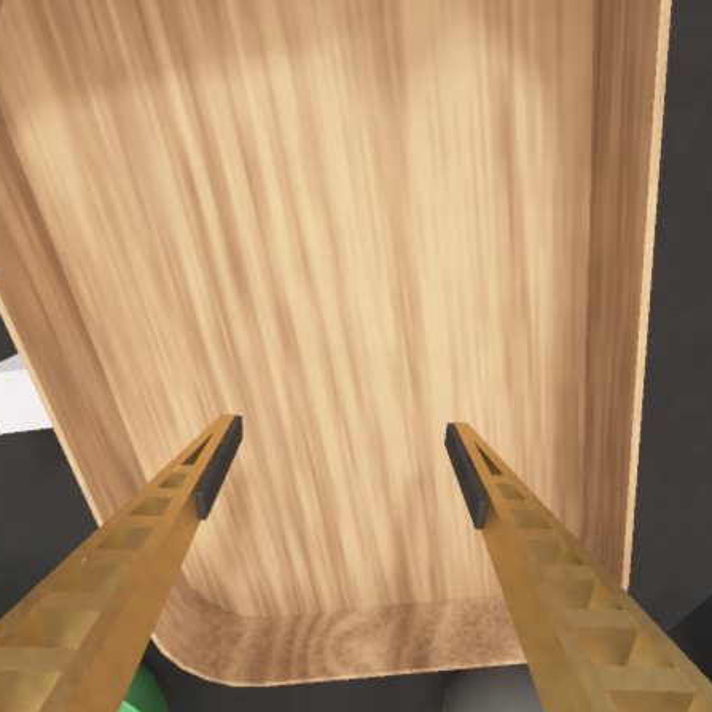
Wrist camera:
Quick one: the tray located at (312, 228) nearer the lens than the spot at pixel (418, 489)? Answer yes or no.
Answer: Yes.
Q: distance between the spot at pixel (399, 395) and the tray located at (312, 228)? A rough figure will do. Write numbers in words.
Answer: Seven centimetres.
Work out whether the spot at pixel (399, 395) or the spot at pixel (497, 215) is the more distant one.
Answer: The spot at pixel (399, 395).
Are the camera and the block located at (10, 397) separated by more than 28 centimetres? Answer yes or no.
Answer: No.
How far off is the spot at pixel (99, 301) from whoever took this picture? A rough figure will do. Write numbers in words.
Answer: Fifteen centimetres.
